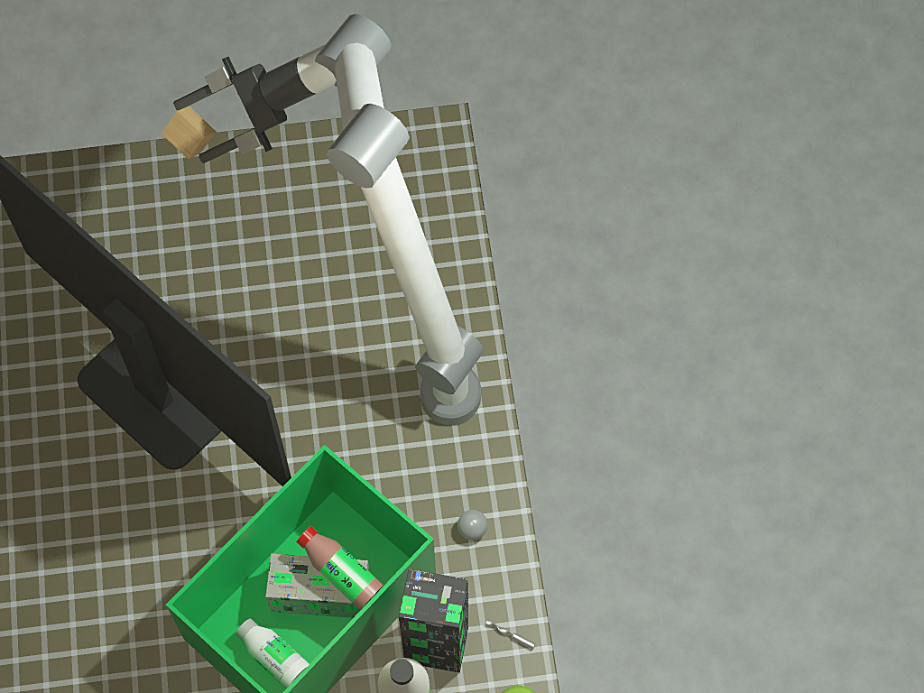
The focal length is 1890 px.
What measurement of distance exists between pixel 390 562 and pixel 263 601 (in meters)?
0.19

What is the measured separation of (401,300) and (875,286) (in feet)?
4.59

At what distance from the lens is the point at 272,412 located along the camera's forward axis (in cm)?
236.2

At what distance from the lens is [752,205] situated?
3951mm

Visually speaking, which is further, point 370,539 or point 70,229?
point 370,539

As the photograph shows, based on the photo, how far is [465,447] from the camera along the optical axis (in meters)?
2.74

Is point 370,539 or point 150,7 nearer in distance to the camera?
point 370,539

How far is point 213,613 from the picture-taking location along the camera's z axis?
263.4 centimetres

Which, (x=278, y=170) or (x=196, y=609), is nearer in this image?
(x=196, y=609)

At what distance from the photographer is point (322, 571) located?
253.8 centimetres

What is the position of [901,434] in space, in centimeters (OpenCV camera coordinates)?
(86.9, 17.4, 374.1)

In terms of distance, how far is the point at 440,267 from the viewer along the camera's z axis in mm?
2856

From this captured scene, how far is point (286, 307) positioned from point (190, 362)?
0.37 metres

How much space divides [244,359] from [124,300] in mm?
326

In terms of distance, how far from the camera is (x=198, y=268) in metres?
2.86

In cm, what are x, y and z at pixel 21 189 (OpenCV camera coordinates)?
(-57.7, -20.6, 247.7)

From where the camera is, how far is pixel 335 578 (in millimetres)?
2532

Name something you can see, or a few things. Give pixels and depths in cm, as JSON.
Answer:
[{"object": "box", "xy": [434, 619], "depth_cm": 239.8}, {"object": "ball", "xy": [472, 524], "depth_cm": 264.6}]
